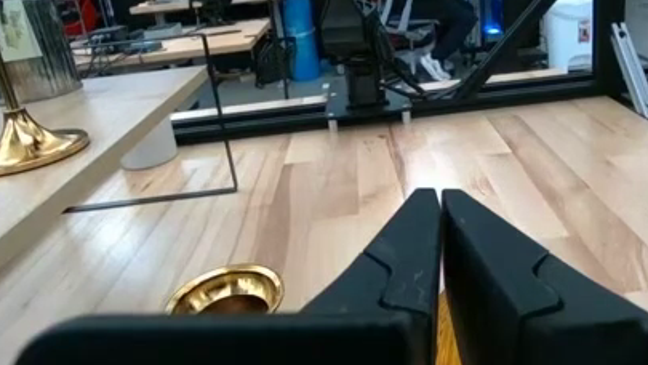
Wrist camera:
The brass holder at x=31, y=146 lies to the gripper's left.
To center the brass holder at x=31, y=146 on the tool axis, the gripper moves 23 centimeters left and 6 centimeters down.
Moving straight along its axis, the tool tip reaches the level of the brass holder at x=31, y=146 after 20 centimeters.
